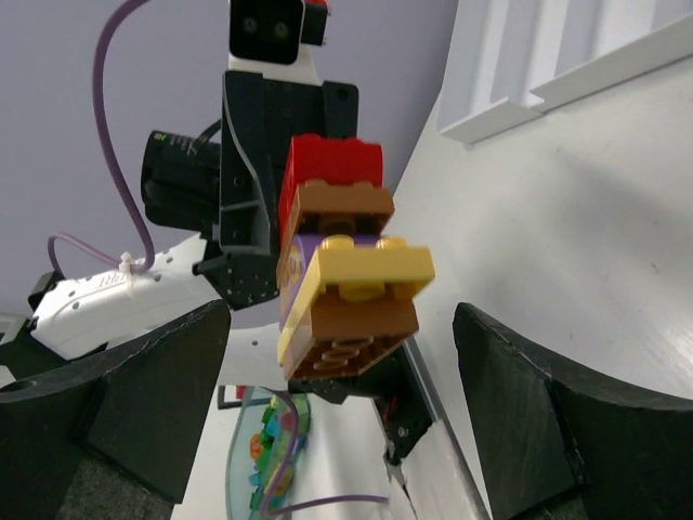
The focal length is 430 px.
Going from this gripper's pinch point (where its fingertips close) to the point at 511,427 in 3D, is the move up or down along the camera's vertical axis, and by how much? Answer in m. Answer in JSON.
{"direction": "down", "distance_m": 0.018}

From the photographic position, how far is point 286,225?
6.02 inches

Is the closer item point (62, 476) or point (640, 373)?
point (62, 476)

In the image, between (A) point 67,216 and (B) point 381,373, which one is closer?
(B) point 381,373

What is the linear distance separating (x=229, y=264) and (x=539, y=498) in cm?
30.3

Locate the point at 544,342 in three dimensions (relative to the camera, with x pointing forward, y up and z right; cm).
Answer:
(33.7, -6.8, 15.1)

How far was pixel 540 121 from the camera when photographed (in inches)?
15.54

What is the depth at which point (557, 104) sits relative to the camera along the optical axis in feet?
1.218

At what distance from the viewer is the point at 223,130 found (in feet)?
0.748

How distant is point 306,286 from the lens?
0.114 metres

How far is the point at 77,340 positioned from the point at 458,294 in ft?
1.254

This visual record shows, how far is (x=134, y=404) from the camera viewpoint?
0.087m

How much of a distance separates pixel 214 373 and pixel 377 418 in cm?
47.7

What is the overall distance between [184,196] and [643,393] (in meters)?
0.289

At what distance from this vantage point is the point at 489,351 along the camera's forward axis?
10.6 centimetres

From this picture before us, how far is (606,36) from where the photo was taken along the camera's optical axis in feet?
1.104

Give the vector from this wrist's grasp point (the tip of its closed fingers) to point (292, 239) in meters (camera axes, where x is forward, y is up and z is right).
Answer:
(-0.006, 0.024, -0.016)

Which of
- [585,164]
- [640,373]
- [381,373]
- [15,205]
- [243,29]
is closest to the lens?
[243,29]

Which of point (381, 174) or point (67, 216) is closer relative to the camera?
point (381, 174)

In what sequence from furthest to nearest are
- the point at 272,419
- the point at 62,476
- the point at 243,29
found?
1. the point at 272,419
2. the point at 243,29
3. the point at 62,476

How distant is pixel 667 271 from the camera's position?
0.258 metres

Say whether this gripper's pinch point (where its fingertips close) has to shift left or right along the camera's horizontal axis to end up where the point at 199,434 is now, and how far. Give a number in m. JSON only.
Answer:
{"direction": "left", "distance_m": 0.040}

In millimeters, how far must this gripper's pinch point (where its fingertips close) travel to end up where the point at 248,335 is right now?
353

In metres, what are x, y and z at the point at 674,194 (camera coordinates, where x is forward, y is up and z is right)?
(0.264, 0.040, 0.201)

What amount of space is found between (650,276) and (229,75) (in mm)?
281

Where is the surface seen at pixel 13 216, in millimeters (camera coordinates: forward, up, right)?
(641, 64, -522)

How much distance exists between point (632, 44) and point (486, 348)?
27.3 centimetres
